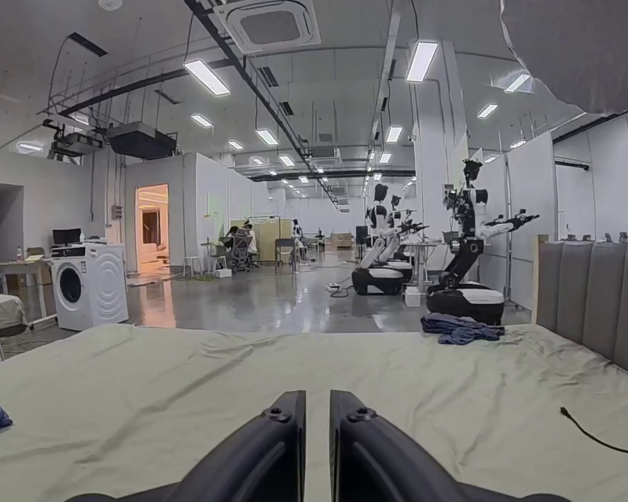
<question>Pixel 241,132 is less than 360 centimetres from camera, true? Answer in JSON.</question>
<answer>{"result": false}</answer>
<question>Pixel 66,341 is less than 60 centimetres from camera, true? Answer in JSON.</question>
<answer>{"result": false}</answer>
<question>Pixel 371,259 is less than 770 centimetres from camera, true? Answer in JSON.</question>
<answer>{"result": true}</answer>
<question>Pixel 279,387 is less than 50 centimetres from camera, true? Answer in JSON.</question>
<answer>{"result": false}</answer>
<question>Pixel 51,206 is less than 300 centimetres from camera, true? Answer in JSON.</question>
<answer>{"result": false}</answer>
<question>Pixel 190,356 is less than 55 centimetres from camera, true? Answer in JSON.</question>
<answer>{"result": false}</answer>
